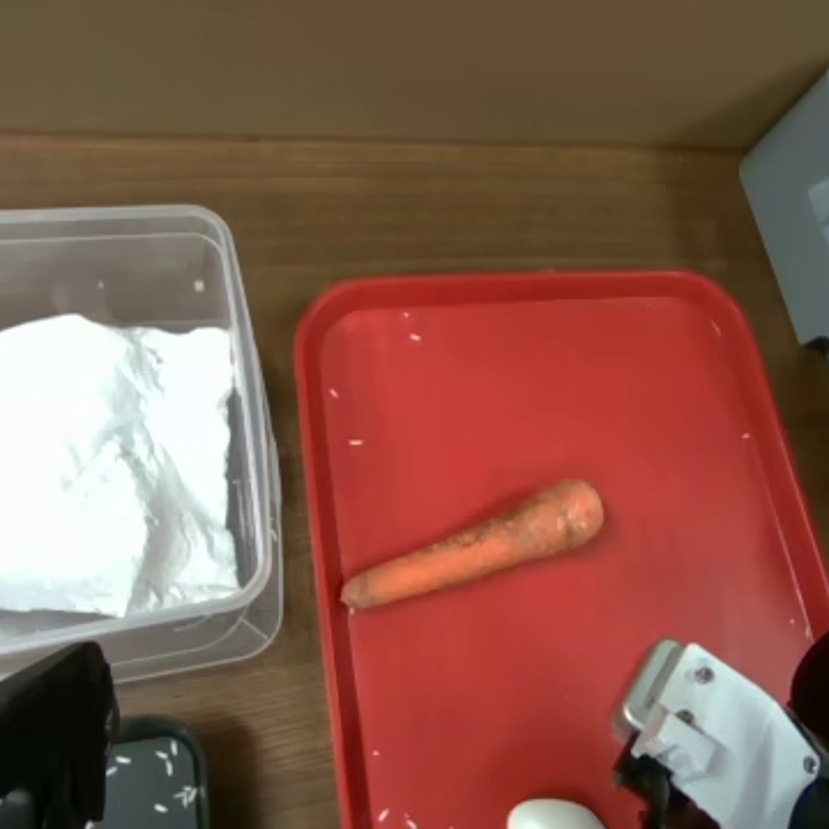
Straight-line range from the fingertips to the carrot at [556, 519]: 30 centimetres.
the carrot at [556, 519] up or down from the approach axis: Down.
